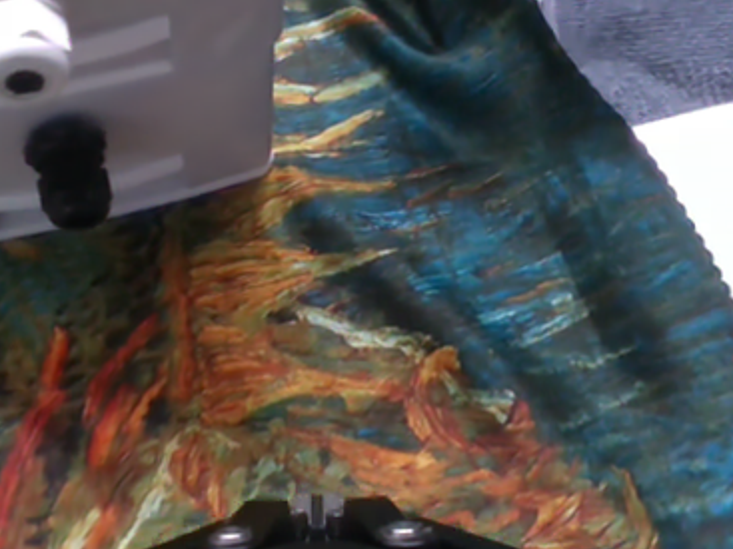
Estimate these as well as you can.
If the photo is cropped starting at the lower edge, would the white knob at (14, 18) be removed before the black knob at (68, 140)?
no
To get the white knob at (14, 18) centred in the shot as soon as possible, should the camera turn right or left?
left
Would lifting the black knob at (68, 140) straight up in the picture leave it on the right side of the image?
no
Starting from the middle of the photo, should the arm slide left or right to avoid the grey cloth at (716, 6)?
left
